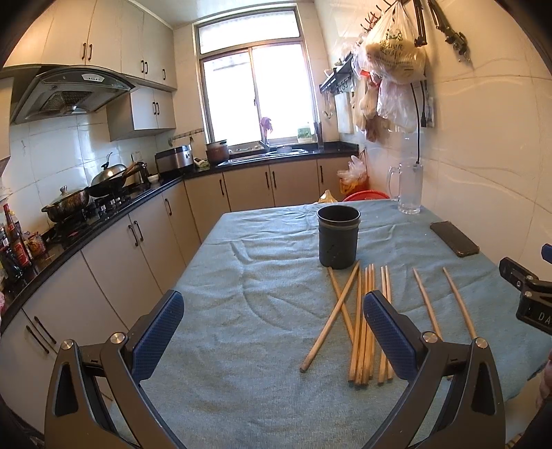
Point (141, 276) and the heaped chopsticks at (362, 331) differ in depth, and the closer of them is the heaped chopsticks at (362, 331).
From where the picture was taken, point (152, 243) is about 116 cm away.
Point (97, 188) sits 96 cm from the camera.
The vector from point (234, 367) to the heaped chopsticks at (362, 331) has a length of 17 cm.
Seen from the camera, point (151, 138) lies at a depth of 187 cm.
The depth at point (234, 367) is 22 cm.
distance from point (260, 102) to point (152, 244) is roughly 171 cm
